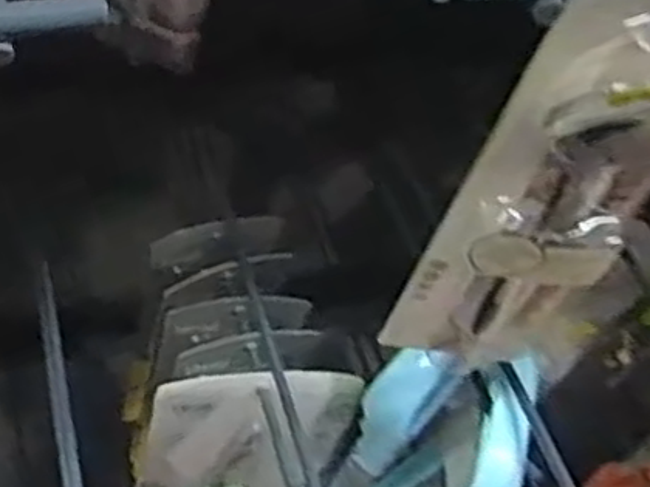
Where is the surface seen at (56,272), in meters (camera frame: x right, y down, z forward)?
(-0.258, 0.029, 0.881)

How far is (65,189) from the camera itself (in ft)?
2.794

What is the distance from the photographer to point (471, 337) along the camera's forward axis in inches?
17.47

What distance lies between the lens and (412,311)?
0.442 metres

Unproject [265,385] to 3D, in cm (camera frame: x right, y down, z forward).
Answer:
(-3.6, 7.9, 54.0)

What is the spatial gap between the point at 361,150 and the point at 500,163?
13.45 inches

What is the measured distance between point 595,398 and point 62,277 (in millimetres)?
491

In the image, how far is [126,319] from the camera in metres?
0.881

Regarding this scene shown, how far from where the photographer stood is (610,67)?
0.316 m

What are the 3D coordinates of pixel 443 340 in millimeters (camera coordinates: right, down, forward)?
(49, 44, 454)

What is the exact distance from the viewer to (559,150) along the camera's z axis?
1.136 feet

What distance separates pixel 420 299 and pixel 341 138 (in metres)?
0.287

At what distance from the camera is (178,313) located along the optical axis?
0.577 m

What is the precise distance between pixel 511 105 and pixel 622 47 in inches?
1.48

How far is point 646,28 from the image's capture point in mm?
310

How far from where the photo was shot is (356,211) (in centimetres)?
72.2

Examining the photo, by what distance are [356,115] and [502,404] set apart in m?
0.232
